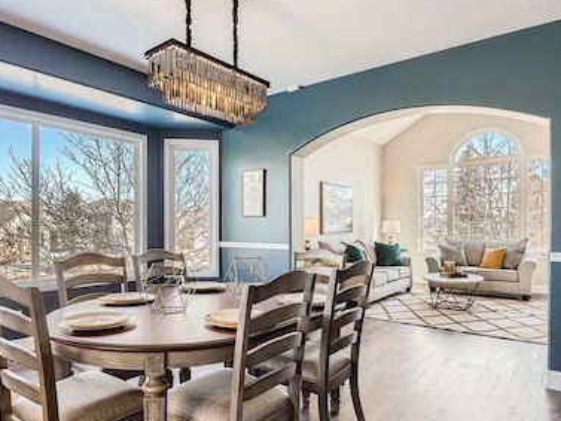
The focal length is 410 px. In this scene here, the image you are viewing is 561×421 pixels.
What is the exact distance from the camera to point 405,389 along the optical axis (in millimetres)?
3051

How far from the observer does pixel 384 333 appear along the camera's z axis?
4505 mm

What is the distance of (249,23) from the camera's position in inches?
122

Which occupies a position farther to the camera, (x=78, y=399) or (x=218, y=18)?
(x=218, y=18)

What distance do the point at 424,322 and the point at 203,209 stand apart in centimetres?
302

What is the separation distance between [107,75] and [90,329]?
2736 millimetres

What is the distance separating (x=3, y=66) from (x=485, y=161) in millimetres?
7906

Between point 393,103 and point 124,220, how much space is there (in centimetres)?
312

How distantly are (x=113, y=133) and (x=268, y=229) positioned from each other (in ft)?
6.72

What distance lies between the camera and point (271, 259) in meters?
4.75

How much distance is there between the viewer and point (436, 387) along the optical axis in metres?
3.09

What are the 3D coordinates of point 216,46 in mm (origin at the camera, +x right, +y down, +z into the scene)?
(-552, -1371, 3471)

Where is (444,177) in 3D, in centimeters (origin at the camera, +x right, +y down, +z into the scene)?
(324, -64, 861)

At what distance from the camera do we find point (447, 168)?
8.56 meters

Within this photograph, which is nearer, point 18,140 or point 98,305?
point 98,305

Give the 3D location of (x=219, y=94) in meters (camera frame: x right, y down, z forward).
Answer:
(-0.37, -0.68, 2.44)

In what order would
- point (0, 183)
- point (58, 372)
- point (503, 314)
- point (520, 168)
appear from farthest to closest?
1. point (520, 168)
2. point (503, 314)
3. point (0, 183)
4. point (58, 372)

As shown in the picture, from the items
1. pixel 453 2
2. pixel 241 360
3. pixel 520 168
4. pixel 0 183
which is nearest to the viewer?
pixel 241 360

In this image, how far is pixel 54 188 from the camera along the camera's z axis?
3.97 m

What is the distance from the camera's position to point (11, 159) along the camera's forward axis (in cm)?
366

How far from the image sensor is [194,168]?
5.12 meters

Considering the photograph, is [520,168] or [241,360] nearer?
[241,360]

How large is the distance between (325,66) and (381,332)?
2838 mm
